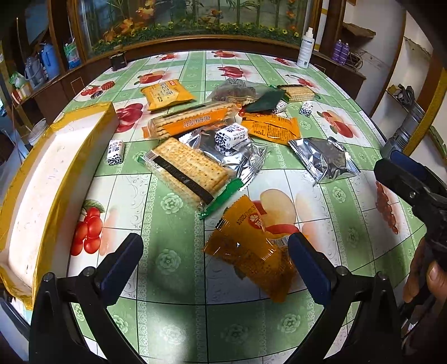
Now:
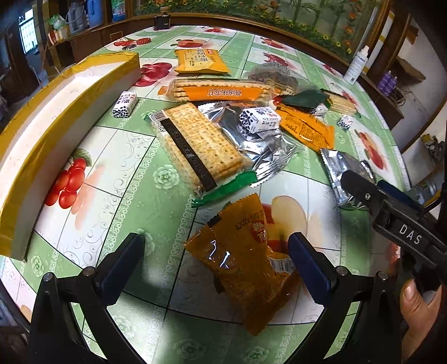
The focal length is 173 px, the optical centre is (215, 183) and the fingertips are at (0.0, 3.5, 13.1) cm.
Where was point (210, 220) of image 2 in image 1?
[217, 225]
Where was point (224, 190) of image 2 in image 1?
[220, 199]
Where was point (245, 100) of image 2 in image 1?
[215, 122]
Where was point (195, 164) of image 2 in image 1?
[193, 187]
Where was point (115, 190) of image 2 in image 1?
[133, 225]
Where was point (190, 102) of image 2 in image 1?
[172, 137]
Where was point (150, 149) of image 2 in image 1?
[151, 184]
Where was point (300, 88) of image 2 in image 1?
[258, 93]
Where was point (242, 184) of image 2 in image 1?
[232, 191]
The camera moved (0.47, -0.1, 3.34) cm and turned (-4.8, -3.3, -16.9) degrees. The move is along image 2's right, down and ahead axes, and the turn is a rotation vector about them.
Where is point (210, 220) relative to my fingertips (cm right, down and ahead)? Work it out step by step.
Match in image 1: (217, 225)
Lens distortion: too large to triangulate
Depth ~ 10.6 cm
Right of the camera = (x - centre x) * depth / focal length = (210 - 215) * 10.6 / 173 = -0.3 cm
Down from the camera = (y - centre y) * depth / focal length = (220 - 183) * 10.6 / 173 = 2.3 cm
From the fingertips = (right, down, depth) - fingertips = (-0.3, 2.3, 10.6) - (0.0, 3.5, 13.1) = (-0.3, -1.2, -2.5) cm
Between the fingers? maybe
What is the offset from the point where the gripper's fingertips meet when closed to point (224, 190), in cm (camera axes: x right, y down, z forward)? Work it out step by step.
Match in image 1: (220, 199)
Lens distortion: small
Corrected for the turn = (220, 199) rotated by (4.8, 3.3, 16.9) degrees = (227, 187)
Shift in x = 227 - 224 = 3 px, too small to triangulate
Depth ~ 12.6 cm
Right of the camera = (x - centre x) * depth / focal length = (224 - 215) * 12.6 / 173 = 0.7 cm
Down from the camera = (y - centre y) * depth / focal length = (190 - 183) * 12.6 / 173 = 0.5 cm
From the fingertips = (right, down, depth) - fingertips = (0.7, 0.5, 12.6) - (0.0, 3.5, 13.1) = (0.7, -3.0, -0.5) cm
Between the fingers? no
